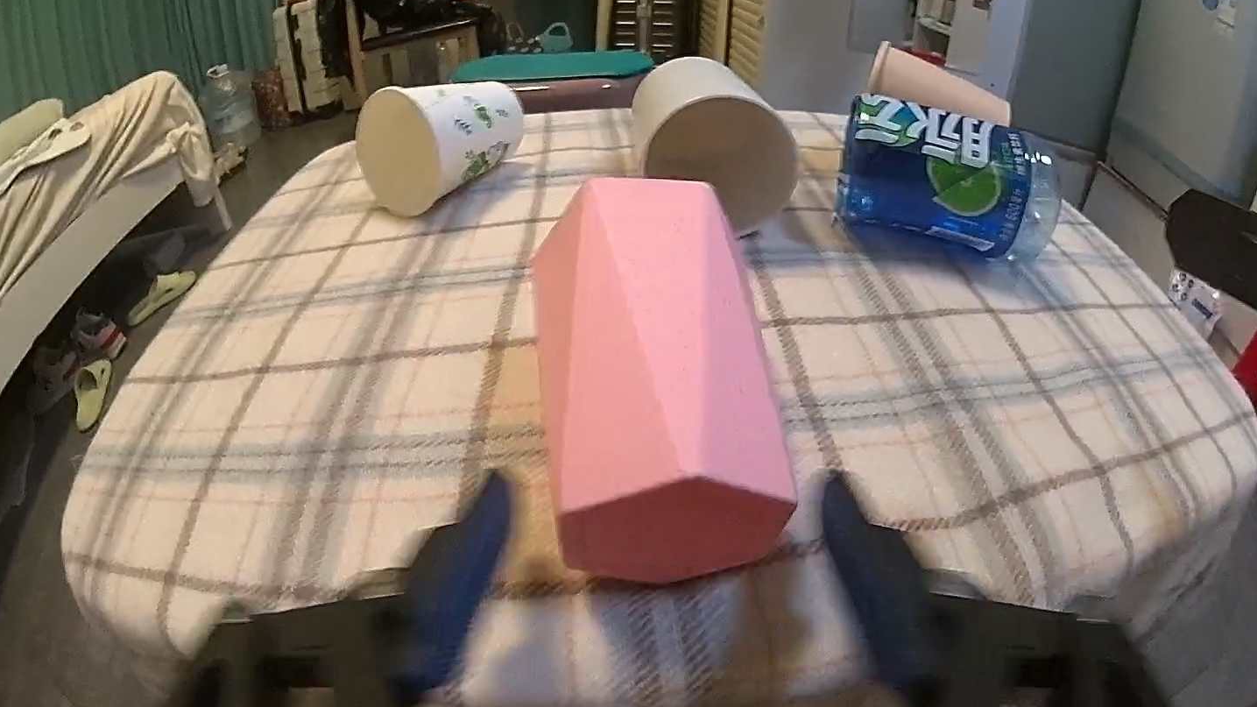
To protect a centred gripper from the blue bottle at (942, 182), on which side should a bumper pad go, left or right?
Right
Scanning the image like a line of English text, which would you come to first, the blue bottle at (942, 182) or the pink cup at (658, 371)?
The pink cup
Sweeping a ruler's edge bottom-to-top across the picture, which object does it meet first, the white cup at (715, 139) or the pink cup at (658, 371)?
The pink cup
